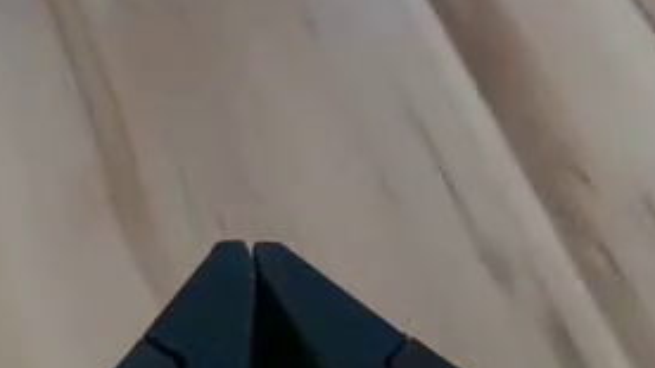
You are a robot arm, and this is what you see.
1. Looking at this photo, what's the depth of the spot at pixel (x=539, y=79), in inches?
Close to 8.0in.
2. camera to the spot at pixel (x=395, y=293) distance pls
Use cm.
Estimated at 19.1cm.
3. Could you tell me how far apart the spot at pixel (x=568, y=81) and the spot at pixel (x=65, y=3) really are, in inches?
That's roughly 5.5in.
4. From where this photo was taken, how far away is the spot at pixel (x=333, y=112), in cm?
Maybe 20.3cm.
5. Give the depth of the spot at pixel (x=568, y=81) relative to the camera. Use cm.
Its depth is about 20.2cm.
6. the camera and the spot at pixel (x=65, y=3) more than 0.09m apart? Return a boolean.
True
